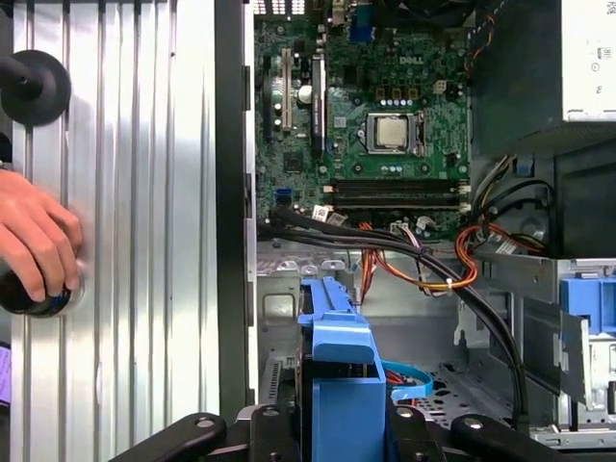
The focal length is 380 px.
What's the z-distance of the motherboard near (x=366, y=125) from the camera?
Approx. 41.9 cm.

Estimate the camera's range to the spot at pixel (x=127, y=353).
Approx. 43.1 cm.

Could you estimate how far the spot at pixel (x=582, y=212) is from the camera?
Approx. 39.6 cm.

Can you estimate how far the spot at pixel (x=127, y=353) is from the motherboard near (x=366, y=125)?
Approx. 37.2 cm.

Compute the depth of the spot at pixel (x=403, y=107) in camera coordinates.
Approx. 42.2 cm.

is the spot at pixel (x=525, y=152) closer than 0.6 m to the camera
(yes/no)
Yes.

